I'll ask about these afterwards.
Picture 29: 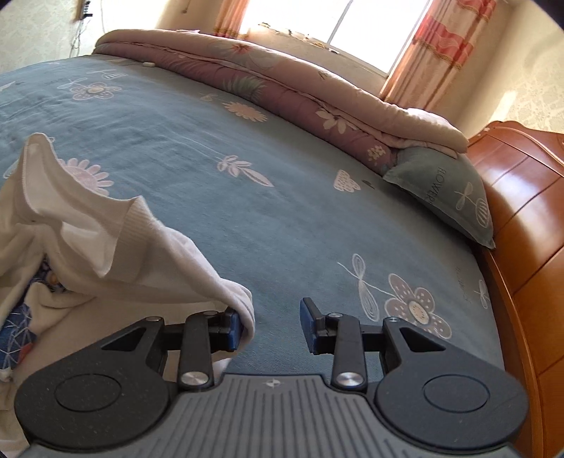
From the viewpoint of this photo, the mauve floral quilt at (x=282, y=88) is 83.0 cm away.
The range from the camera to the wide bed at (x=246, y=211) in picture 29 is 40.0 cm.
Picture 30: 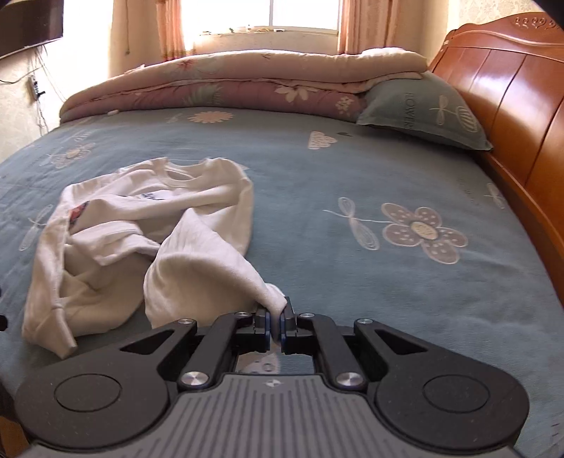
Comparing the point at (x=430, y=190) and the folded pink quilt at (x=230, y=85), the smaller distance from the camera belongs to the point at (x=430, y=190).
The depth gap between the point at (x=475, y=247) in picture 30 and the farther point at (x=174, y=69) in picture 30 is 50.0 cm.
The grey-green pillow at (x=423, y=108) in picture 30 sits 61.2 cm from the camera.
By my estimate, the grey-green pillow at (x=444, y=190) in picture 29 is 65.9 cm from the camera.
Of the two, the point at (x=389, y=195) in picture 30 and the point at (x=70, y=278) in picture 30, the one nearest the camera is the point at (x=70, y=278) in picture 30.
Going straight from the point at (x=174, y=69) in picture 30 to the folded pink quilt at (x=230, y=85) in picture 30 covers 26.7 cm.
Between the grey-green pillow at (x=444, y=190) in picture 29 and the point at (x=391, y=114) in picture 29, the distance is 31.6 cm.
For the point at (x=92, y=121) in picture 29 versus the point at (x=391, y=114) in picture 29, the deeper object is the point at (x=391, y=114) in picture 29.
